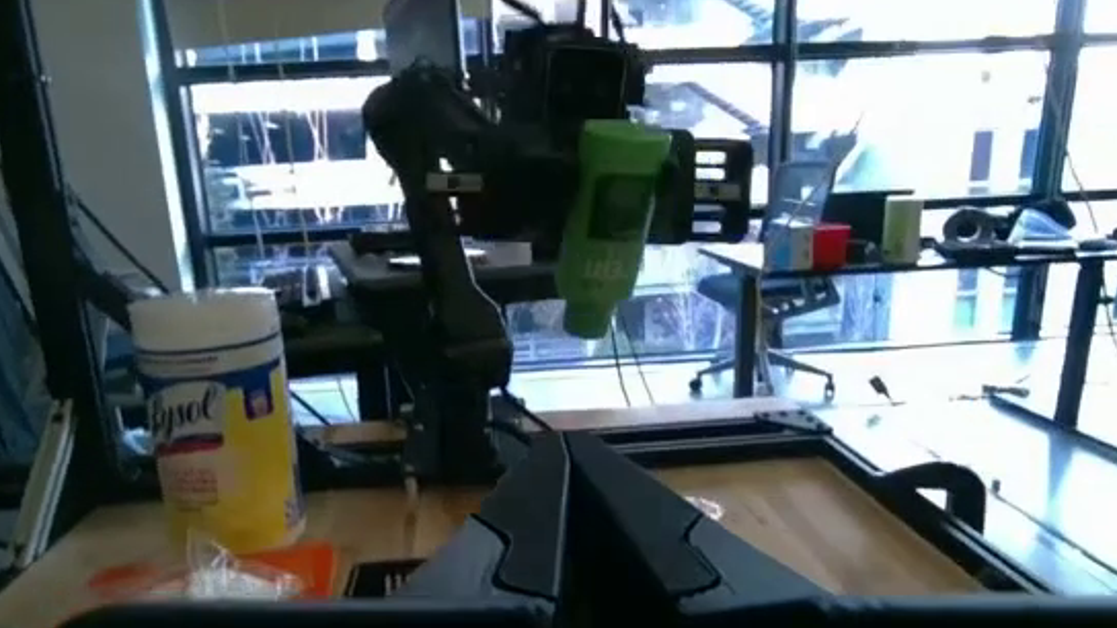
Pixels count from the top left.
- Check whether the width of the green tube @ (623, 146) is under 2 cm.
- No.
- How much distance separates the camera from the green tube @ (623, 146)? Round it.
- It's roughly 27 cm from the lens.
